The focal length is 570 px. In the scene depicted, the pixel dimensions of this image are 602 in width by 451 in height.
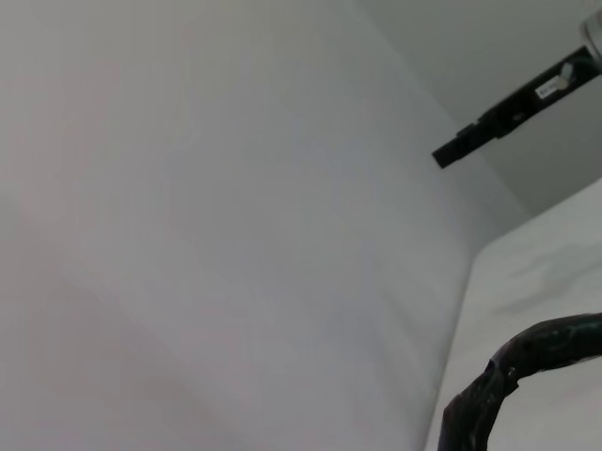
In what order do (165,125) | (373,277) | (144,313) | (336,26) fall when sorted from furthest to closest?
(336,26), (373,277), (165,125), (144,313)

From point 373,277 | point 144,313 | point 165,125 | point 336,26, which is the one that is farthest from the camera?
point 336,26

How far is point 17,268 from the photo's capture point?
328 mm

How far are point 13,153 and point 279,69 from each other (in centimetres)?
34.2

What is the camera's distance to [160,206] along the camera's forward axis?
429 millimetres

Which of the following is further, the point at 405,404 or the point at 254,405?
the point at 405,404

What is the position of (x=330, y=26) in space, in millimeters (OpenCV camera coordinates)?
(48, -268, 764)

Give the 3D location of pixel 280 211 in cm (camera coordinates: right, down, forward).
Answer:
(-1.3, -1.5, 52.8)

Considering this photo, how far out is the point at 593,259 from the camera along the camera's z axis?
0.564m

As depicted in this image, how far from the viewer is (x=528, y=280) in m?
0.623

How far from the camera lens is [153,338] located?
374 millimetres

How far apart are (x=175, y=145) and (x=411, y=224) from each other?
32.7 cm

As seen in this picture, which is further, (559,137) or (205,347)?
(559,137)

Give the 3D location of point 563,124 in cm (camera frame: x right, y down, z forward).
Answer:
(38.6, -14.9, 83.1)

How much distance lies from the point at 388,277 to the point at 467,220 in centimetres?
24.6

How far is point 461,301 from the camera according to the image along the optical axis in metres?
0.689

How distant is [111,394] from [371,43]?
64.7 cm

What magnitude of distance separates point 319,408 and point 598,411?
199 mm

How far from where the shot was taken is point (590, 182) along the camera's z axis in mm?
860

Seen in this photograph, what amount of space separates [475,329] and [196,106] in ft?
1.218

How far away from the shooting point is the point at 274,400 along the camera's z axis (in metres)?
0.423

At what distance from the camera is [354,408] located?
1.578 feet

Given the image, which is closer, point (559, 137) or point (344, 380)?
point (344, 380)
